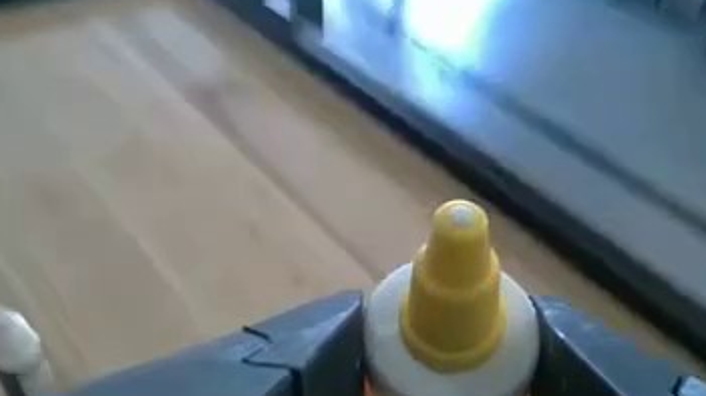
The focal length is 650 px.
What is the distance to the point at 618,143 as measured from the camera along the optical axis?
201.1cm

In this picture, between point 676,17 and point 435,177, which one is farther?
point 676,17

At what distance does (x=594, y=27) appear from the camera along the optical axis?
265.8cm

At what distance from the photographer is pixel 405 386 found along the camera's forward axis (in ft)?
0.301

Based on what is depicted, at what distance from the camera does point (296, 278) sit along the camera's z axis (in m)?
0.348

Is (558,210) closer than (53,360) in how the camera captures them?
No

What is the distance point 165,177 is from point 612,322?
0.271 meters

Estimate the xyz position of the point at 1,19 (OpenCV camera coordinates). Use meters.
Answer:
(-0.281, -0.143, 0.537)

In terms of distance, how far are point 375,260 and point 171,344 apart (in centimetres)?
11.6

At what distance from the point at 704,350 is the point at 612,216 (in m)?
1.512

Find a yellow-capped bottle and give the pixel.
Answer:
[453,318]

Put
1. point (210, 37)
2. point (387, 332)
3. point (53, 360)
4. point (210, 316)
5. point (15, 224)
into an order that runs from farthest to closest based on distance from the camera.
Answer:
1. point (210, 37)
2. point (15, 224)
3. point (210, 316)
4. point (53, 360)
5. point (387, 332)

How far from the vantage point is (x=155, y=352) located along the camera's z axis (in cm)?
30.6

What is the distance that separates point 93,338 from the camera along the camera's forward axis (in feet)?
1.016

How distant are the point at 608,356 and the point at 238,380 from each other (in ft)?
0.148

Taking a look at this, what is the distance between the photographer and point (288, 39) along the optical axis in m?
0.530

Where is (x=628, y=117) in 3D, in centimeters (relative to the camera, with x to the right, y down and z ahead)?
(92.4, -26.9, 213.2)

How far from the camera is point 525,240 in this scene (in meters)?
0.383
